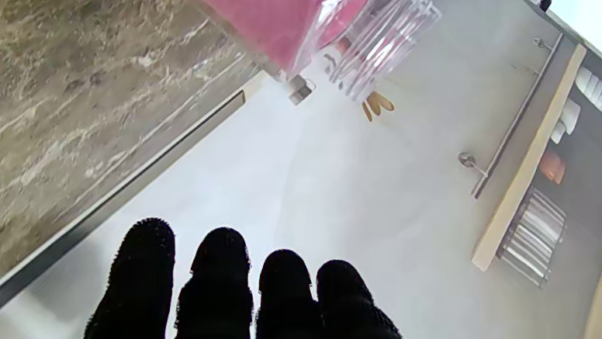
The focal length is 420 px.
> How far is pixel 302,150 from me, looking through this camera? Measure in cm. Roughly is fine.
68
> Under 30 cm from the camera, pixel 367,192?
No
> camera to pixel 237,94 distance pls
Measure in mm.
586
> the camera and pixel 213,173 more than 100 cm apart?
No
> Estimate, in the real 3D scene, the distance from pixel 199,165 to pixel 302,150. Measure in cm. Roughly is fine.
16
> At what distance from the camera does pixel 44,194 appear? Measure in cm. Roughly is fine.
33
